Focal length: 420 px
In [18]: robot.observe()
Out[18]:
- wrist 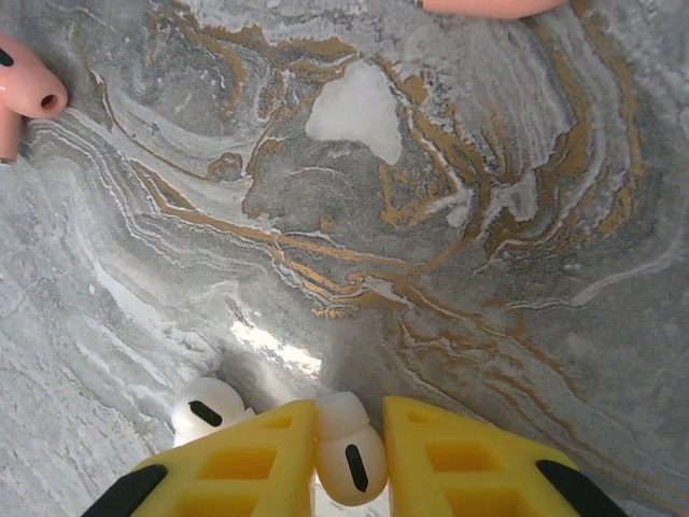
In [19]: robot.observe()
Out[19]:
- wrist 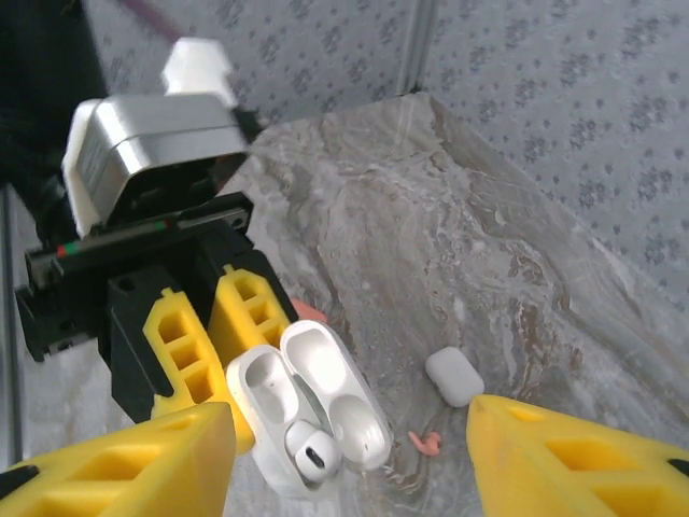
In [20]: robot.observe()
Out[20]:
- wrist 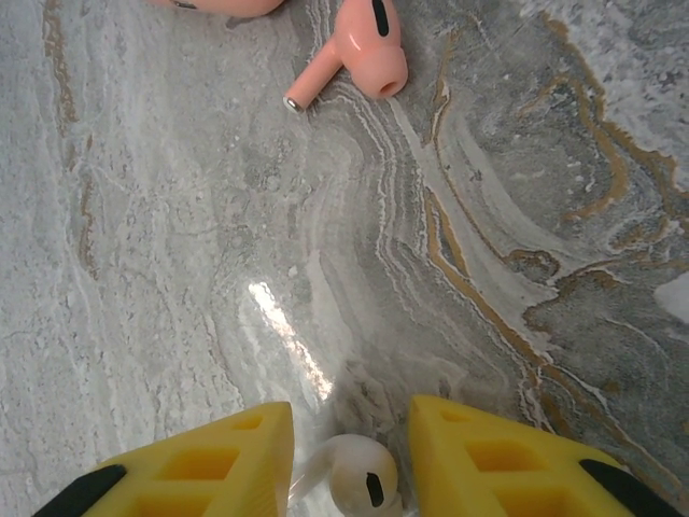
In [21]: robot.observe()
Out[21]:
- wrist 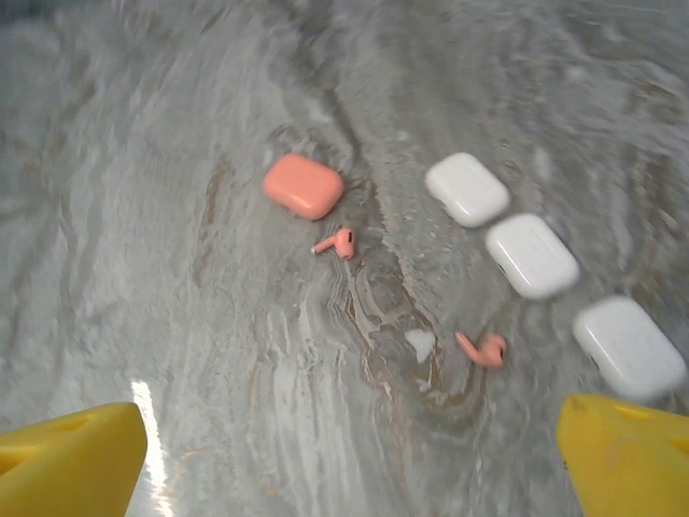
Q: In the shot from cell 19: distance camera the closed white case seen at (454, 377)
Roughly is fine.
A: Approximately 0.42 m.
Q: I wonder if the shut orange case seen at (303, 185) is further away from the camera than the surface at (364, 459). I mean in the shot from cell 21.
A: Yes.
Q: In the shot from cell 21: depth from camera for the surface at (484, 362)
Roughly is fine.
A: Approximately 0.26 m.
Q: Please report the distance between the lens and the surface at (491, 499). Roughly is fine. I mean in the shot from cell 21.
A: Approximately 0.23 m.
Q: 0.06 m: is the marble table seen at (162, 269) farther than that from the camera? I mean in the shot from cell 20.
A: Yes.
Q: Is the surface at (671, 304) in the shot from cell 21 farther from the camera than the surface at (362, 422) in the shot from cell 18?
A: Yes.
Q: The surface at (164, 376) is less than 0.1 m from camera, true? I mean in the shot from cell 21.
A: No.
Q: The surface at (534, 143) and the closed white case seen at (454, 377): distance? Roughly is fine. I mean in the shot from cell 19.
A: Approximately 0.43 m.
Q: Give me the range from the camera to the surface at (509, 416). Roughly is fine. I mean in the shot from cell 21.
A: Approximately 0.25 m.
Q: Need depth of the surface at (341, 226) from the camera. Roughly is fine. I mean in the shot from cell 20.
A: Approximately 0.10 m.
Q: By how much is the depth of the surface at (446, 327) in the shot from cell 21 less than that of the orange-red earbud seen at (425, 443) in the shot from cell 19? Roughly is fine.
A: 0.12 m.
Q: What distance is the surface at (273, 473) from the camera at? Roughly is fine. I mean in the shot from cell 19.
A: Approximately 0.15 m.
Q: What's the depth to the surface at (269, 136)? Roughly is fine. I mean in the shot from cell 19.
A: Approximately 0.69 m.
